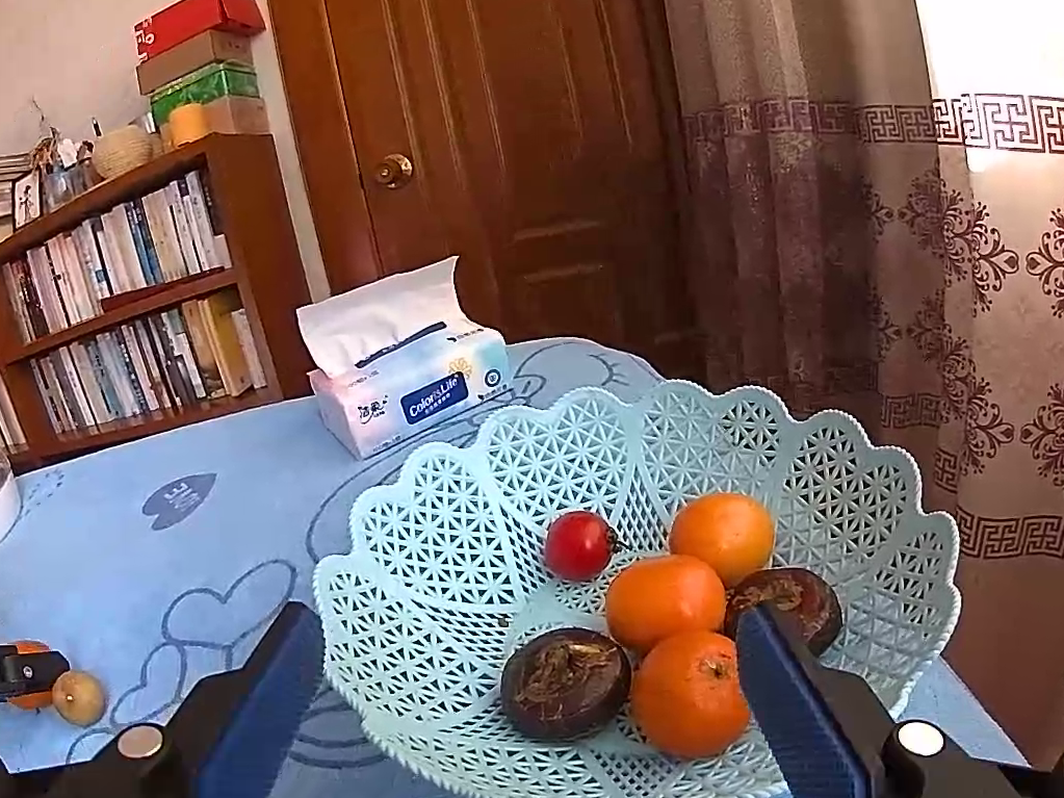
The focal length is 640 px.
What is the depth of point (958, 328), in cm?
56.5
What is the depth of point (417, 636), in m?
0.223
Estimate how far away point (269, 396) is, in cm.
120.2
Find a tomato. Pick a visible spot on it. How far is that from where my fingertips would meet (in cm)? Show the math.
Where the fingertips would meet: at (530, 619), depth ≈ 12.9 cm
Tomato: at (580, 539), depth ≈ 25.5 cm
Ahead = object depth - fingertip depth = 25.5 - 12.9 = 12.6 cm
Right of the fingertips ≈ 2.1 cm
Down from the fingertips ≈ 0.2 cm
Distance = √(ahead² + right² + down²) = √(12.6² + 2.1² + 0.2²) = 12.8 cm
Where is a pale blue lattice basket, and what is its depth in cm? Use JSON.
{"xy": [441, 586], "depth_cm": 24.9}
